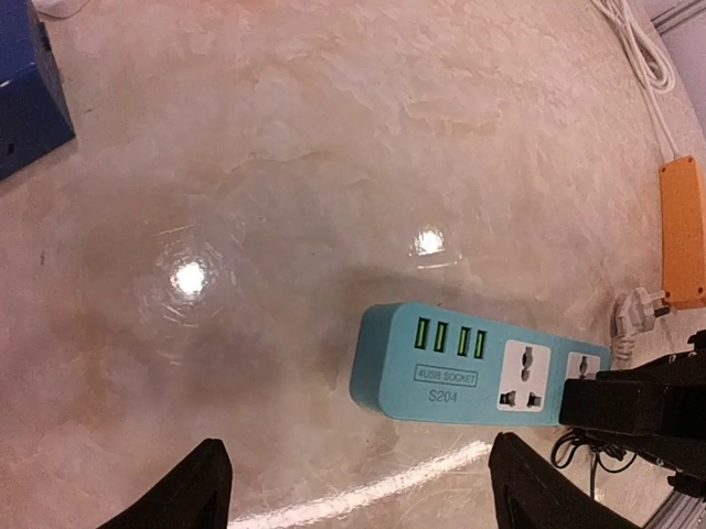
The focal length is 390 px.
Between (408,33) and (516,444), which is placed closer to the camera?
(516,444)

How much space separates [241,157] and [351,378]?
0.371ft

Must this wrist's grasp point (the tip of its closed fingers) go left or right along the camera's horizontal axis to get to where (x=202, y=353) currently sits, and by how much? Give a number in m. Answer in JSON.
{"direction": "left", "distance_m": 0.065}

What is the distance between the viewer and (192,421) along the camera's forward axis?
145 mm

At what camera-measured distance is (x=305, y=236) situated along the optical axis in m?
0.18

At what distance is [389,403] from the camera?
0.15 meters

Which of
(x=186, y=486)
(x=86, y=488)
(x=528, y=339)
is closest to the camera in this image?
(x=186, y=486)

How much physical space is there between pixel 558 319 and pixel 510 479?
0.579ft

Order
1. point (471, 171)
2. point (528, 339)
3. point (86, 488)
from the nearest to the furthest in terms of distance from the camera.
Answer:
point (86, 488)
point (528, 339)
point (471, 171)

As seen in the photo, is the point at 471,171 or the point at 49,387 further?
the point at 471,171

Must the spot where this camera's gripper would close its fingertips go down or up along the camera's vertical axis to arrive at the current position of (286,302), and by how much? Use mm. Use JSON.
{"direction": "up", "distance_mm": 34}

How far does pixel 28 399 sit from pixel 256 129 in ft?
0.54

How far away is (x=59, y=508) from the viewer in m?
0.11

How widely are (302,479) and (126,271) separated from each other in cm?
11.9

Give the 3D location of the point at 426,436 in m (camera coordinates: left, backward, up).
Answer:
(-0.036, -0.182, -0.087)

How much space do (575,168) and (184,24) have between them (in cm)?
28.3

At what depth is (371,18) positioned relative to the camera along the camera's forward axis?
21.3 cm

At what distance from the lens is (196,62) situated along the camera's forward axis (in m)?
0.17

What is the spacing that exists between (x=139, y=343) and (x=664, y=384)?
0.24m

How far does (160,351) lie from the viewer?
145mm

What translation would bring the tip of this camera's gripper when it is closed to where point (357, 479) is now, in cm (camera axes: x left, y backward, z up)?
(0.0, -7.1, -5.1)

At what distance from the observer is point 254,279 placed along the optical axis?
0.17 meters

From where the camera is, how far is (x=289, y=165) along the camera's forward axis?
0.586 ft

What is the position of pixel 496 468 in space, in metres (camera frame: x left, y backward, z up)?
(-0.038, -0.090, -0.055)

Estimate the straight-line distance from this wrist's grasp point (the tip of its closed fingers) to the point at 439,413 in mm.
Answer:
68

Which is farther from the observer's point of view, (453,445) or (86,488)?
(453,445)

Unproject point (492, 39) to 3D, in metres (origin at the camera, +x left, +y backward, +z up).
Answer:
(-0.107, -0.254, 0.175)
